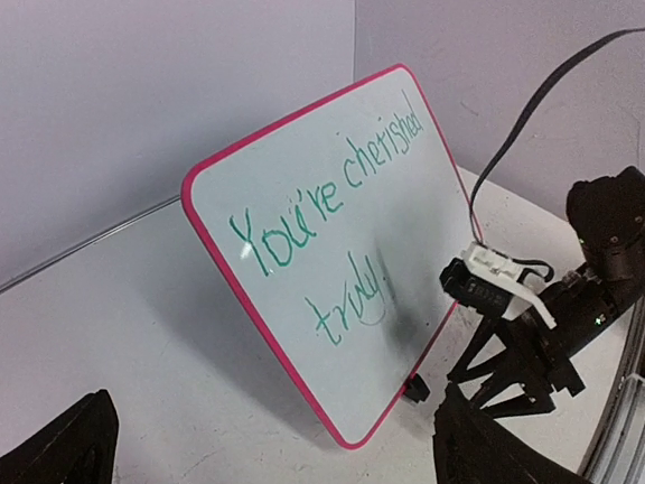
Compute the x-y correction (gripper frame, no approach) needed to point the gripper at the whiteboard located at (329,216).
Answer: right: 0.042 m, down: 0.040 m
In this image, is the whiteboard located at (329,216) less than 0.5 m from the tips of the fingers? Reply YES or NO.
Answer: YES
